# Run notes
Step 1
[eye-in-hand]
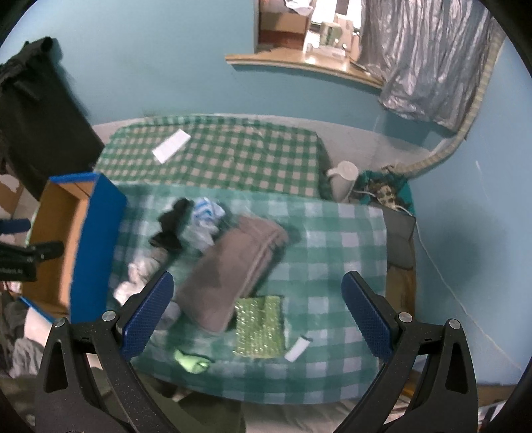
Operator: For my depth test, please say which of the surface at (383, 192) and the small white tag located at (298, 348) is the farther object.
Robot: The surface at (383, 192), I'd say.
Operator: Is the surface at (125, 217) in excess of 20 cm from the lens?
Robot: yes
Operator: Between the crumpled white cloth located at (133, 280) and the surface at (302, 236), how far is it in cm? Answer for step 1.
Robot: ~31.6 cm
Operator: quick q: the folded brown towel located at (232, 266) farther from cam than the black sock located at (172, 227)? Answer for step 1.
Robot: no
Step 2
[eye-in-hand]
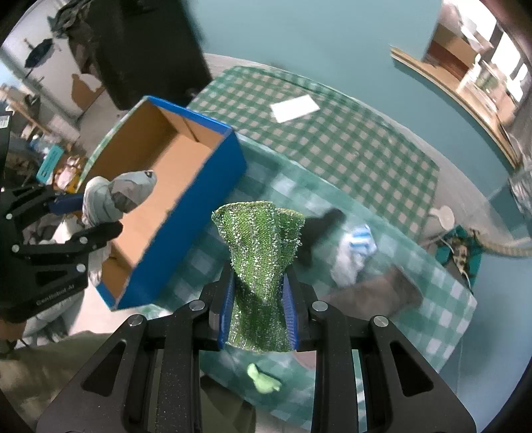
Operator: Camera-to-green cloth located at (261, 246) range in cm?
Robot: Somewhere near 11.0 cm.
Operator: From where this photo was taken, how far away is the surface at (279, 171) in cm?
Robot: 34.4 cm.
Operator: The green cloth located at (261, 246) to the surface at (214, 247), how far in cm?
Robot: Best guess: 22.9 cm.
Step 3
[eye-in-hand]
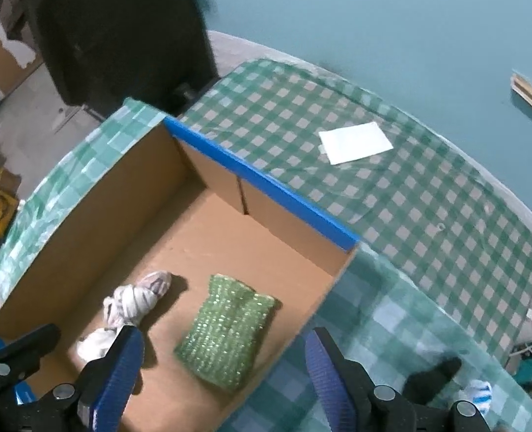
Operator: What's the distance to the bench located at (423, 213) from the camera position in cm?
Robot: Roughly 70.9 cm.
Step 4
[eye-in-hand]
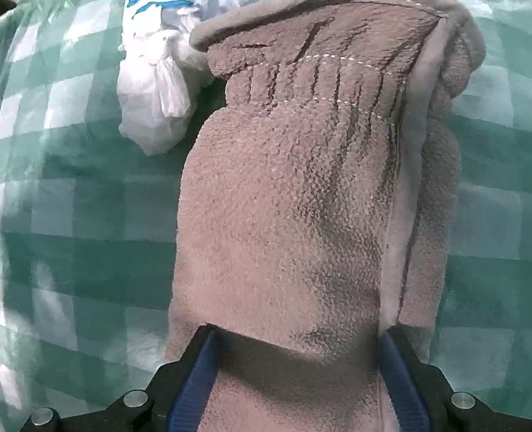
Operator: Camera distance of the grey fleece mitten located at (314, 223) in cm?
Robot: Close to 10.0 cm.
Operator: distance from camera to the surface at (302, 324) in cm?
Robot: Roughly 10.0 cm from the viewpoint.
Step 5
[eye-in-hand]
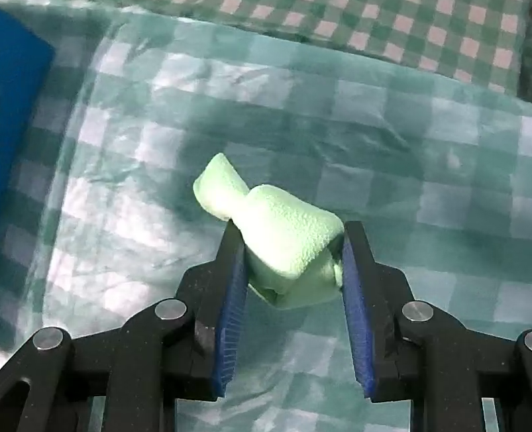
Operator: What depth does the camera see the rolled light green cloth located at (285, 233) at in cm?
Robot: Around 10.6 cm.
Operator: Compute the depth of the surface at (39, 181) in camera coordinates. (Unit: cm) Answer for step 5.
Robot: Close to 31.3 cm.
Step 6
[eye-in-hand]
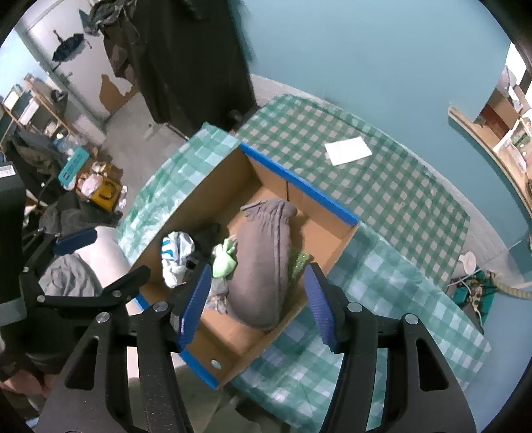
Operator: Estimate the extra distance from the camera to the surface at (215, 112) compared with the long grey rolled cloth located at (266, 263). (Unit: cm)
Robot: The gap is 73.4 cm.
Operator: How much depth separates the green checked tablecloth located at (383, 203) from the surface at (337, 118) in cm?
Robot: 14.8 cm behind.
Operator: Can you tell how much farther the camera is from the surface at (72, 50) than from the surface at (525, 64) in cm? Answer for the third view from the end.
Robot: Close to 4.7 cm.
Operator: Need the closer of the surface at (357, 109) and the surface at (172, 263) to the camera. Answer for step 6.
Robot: Looks like the surface at (172, 263).
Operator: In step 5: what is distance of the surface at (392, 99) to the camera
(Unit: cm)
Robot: It's roughly 26.5 cm from the lens.
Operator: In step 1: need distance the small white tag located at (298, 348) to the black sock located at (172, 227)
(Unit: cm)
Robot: That's roughly 30.0 cm.
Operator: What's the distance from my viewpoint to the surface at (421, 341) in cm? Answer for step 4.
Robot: Maybe 10.7 cm.
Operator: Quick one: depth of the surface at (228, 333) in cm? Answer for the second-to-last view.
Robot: Depth: 8.3 cm.
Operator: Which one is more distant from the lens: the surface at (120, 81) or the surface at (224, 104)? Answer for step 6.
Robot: My answer is the surface at (120, 81).
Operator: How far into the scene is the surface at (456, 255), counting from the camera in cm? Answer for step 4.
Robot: It's about 12.0 cm away.
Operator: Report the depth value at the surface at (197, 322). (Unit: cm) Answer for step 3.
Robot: Roughly 29.0 cm.
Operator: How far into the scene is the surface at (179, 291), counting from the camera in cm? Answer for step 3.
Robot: Estimated at 31.6 cm.
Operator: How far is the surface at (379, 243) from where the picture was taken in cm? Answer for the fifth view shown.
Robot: That's 26.3 cm.
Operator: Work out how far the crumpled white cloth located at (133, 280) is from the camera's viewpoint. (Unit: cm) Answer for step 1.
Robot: 30.2 cm.
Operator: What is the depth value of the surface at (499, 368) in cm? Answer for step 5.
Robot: Looks like 6.6 cm.
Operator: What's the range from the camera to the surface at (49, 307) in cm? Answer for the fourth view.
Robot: Looks like 15.5 cm.
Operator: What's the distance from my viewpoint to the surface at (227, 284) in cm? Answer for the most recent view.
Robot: Looks like 32.1 cm.
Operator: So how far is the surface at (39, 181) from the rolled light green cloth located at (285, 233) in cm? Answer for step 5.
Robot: I get 28.9 cm.
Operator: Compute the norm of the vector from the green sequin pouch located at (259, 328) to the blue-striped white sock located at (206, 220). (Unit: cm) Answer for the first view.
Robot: Close to 19.5 cm.
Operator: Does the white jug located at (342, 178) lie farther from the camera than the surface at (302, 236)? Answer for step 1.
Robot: yes
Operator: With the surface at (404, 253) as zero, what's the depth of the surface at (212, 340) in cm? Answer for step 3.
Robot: -38.3 cm, approximately.
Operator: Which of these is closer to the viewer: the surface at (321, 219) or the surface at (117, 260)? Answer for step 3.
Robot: Pretty sure it's the surface at (321, 219).
